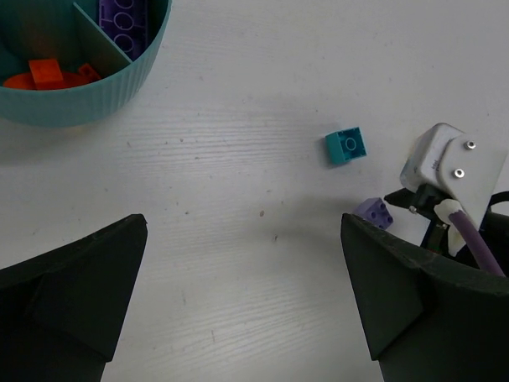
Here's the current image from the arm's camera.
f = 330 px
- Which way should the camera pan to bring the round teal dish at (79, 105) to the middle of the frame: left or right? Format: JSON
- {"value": "left"}
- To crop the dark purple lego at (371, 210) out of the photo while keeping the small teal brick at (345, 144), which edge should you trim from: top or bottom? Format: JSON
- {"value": "bottom"}
